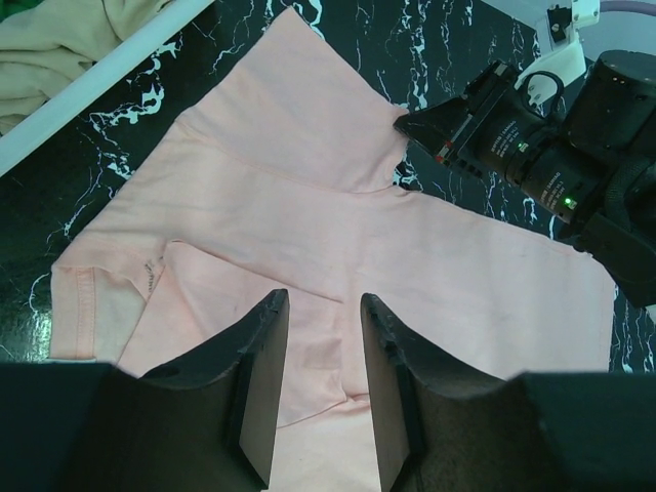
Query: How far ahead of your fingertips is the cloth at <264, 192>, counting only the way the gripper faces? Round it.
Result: roughly 8 in
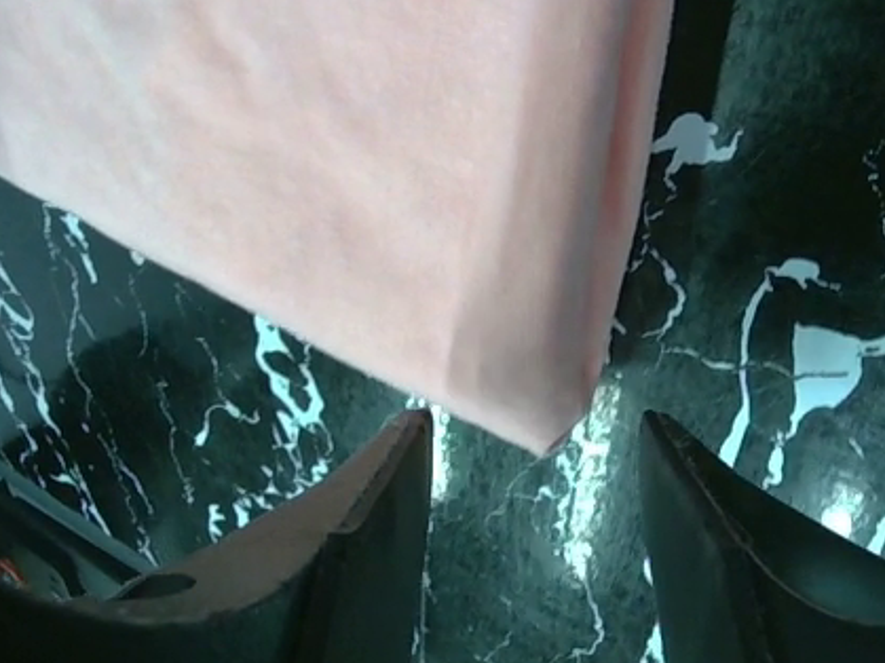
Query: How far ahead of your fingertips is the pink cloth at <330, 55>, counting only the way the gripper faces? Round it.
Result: roughly 2 in
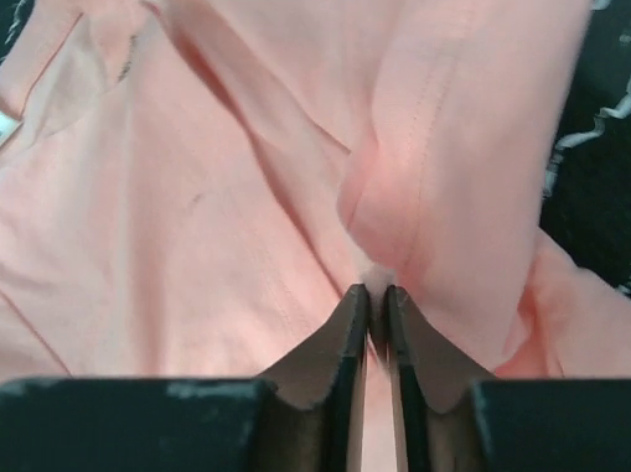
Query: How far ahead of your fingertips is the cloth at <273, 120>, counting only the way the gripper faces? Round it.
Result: roughly 3 in
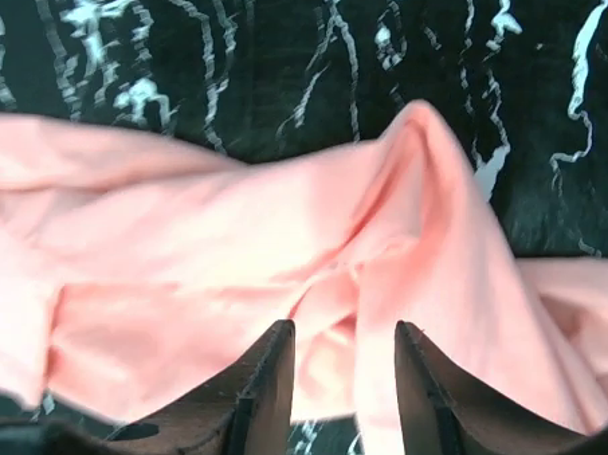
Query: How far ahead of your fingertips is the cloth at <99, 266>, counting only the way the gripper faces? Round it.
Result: roughly 4 in
